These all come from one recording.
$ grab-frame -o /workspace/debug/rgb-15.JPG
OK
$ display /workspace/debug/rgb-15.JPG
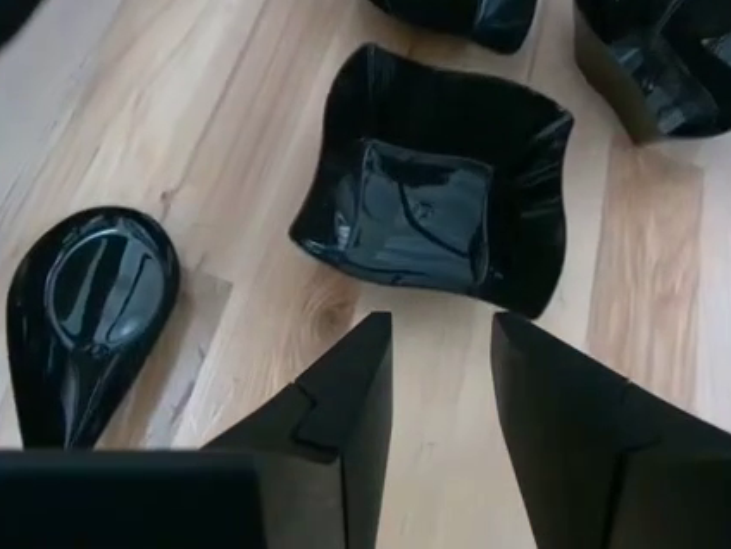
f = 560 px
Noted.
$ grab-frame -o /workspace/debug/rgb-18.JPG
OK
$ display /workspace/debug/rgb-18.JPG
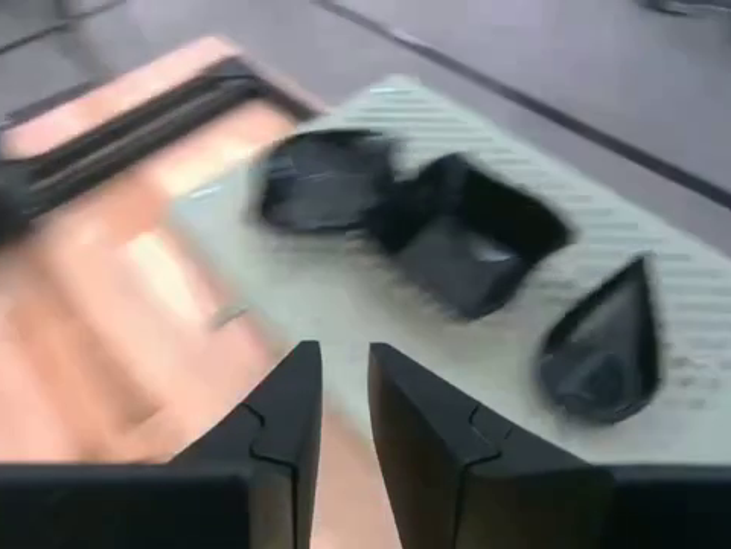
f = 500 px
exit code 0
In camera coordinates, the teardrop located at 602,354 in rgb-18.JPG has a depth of 0.230 meters.
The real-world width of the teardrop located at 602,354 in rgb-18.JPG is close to 0.062 meters.
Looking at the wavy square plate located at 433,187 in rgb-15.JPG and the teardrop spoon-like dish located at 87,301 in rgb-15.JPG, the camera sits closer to the teardrop spoon-like dish.
